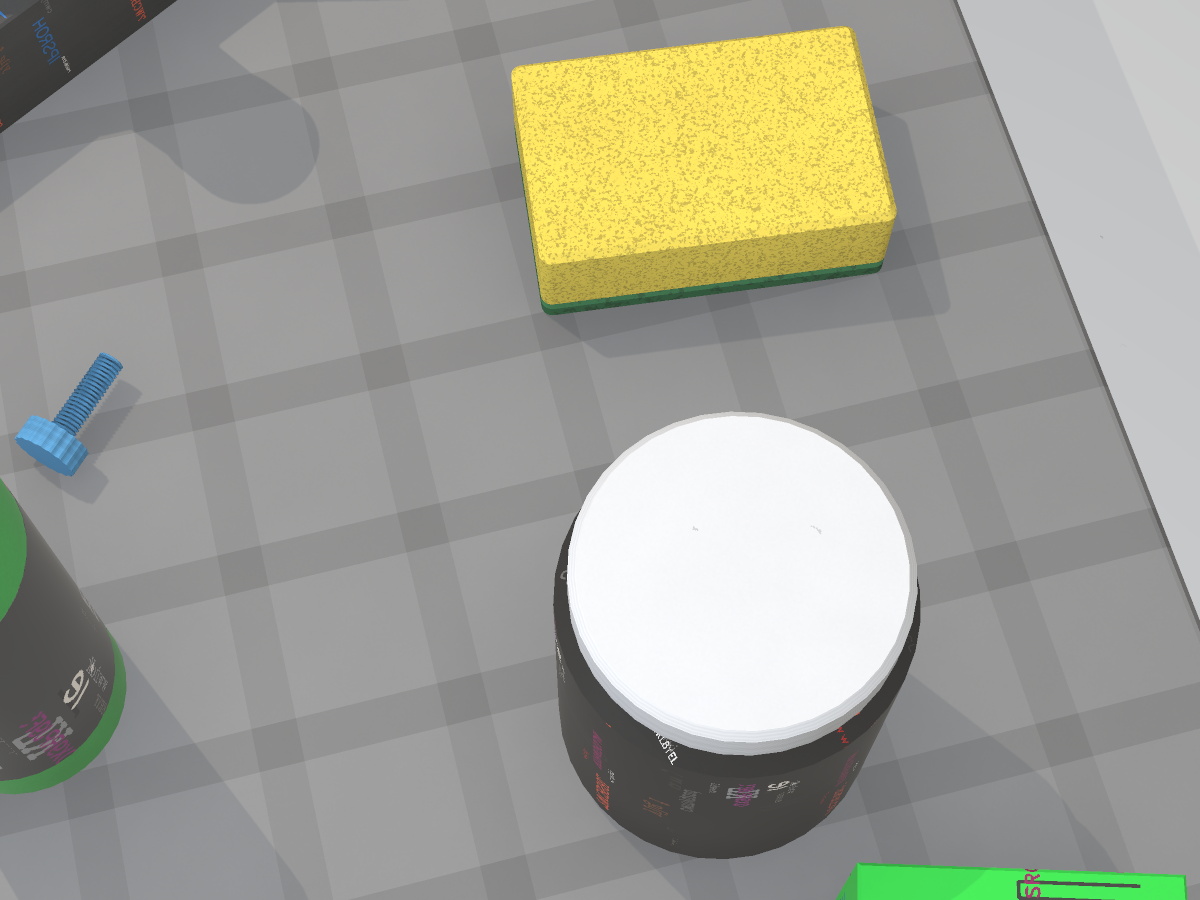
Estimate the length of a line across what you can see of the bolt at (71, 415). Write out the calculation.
Actual size ≈ 3.6 cm
Endpoints: (40, 461), (113, 357)
Size in pixels = √((113 - 40)² + (461 - 357)²) = 127 px
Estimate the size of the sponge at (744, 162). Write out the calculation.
Actual size ≈ 10.4 cm
Endpoints: (524, 191), (881, 145)
Size in pixels = √((881 - 524)² + (191 - 145)²) = 360 px
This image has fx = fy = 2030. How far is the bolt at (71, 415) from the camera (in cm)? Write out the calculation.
Distance = focal length × actual size / size in pixels = 2030 × 3.6 / 127 = 57.5 cm
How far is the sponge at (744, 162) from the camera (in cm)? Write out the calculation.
Distance = focal length × actual size / size in pixels = 2030 × 10.4 / 360 = 58.6 cm
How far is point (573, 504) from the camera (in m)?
0.579
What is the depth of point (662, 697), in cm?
44.0
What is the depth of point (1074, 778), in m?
0.549
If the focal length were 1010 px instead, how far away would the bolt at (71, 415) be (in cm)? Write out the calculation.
Distance = focal length × actual size / size in pixels = 1010 × 3.6 / 127 = 28.6 cm
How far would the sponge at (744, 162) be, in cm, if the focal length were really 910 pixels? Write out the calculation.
Distance = focal length × actual size / size in pixels = 910 × 10.4 / 360 = 26.3 cm
